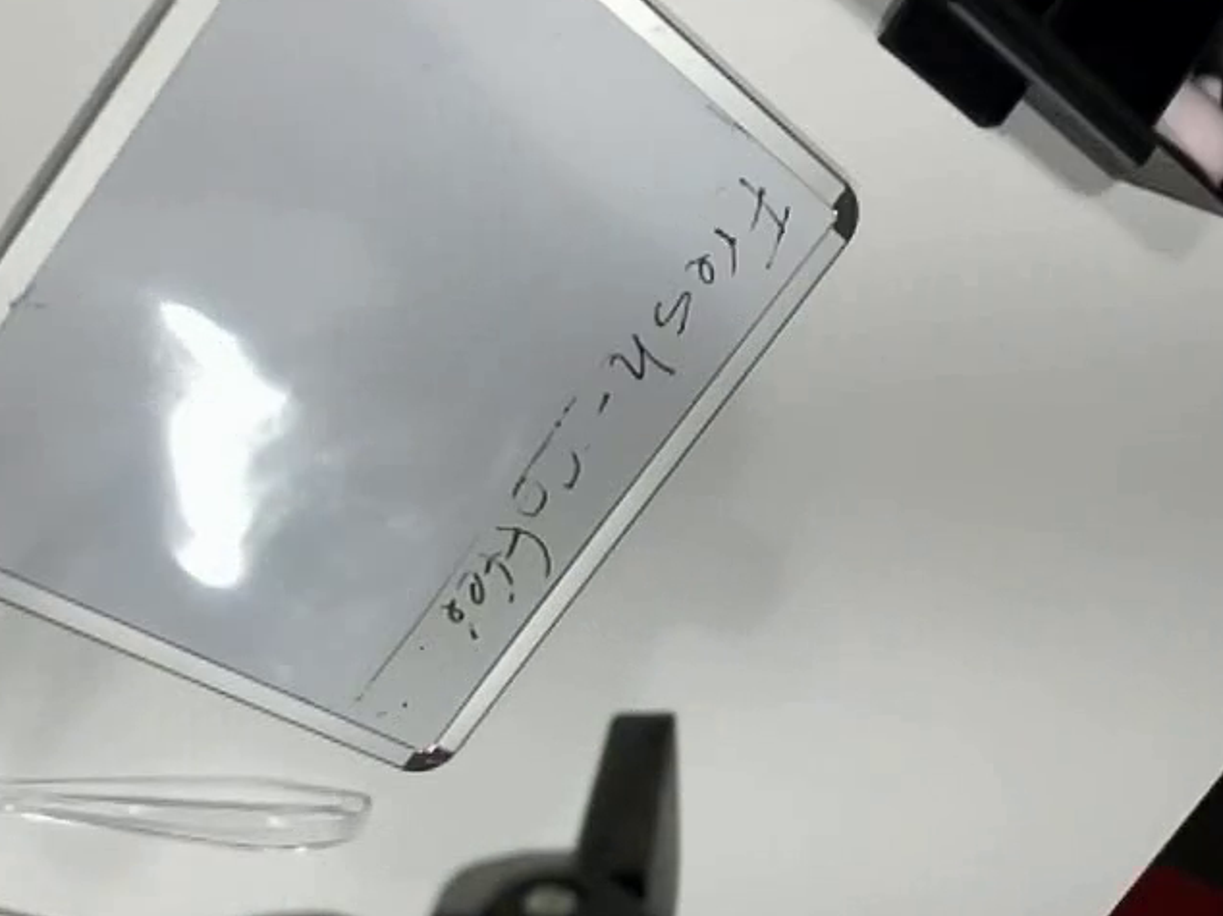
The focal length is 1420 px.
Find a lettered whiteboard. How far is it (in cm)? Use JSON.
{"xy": [353, 294], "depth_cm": 58.2}
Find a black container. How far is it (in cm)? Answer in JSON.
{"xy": [1079, 80], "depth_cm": 56.7}
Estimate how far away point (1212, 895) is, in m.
2.787
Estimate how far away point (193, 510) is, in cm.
59.8
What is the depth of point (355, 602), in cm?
65.0
